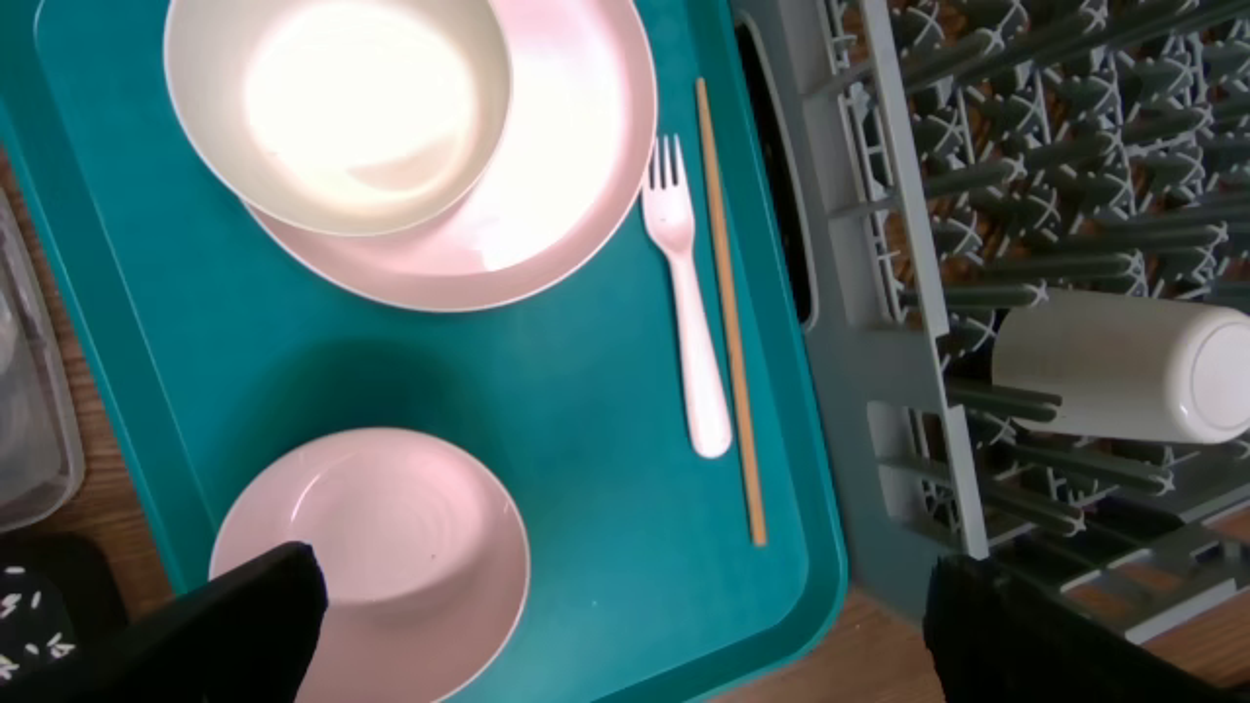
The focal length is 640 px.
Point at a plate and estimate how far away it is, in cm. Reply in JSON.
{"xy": [471, 262], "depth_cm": 28.8}
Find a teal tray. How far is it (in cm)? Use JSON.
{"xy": [249, 362], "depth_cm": 27.4}
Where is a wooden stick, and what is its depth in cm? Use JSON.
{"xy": [700, 86], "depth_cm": 31.1}
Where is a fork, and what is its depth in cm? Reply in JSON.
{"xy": [666, 188], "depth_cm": 30.8}
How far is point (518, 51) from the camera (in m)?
0.287
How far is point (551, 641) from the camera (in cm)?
31.8
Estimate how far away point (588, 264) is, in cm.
30.6
